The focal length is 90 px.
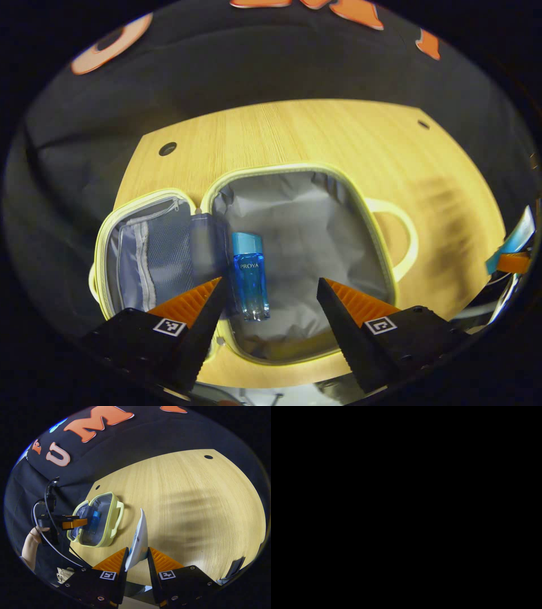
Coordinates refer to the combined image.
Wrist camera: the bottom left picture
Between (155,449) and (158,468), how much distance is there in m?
0.165

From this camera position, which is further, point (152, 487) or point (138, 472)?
point (138, 472)

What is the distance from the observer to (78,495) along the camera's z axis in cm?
75.3

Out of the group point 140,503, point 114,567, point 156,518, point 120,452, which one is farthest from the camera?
point 120,452

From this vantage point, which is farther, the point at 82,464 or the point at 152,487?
the point at 82,464

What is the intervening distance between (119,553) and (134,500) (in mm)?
312

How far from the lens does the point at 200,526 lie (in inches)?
8.67

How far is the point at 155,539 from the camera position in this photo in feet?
0.903

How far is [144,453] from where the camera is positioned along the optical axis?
0.476 m

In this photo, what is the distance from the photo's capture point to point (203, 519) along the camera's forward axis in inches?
8.76

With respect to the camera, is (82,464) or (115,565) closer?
(115,565)

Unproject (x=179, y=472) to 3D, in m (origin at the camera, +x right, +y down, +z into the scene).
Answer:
(0.205, -0.187, 0.358)

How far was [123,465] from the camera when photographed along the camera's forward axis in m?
0.586

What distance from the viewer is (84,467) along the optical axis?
0.563 metres

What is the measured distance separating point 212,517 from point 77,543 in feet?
2.404

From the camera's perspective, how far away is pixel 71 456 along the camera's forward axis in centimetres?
42.4

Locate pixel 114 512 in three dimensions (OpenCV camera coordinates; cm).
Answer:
(-8.6, 2.2, 35.9)

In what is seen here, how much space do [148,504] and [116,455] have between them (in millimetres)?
433

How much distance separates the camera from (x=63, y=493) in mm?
666

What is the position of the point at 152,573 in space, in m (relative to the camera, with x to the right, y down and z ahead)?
(0.018, 0.079, 0.071)

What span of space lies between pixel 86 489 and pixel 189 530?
851 millimetres

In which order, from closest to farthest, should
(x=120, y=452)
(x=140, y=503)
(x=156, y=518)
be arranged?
(x=156, y=518)
(x=140, y=503)
(x=120, y=452)

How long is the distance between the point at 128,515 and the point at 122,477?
1.037 ft
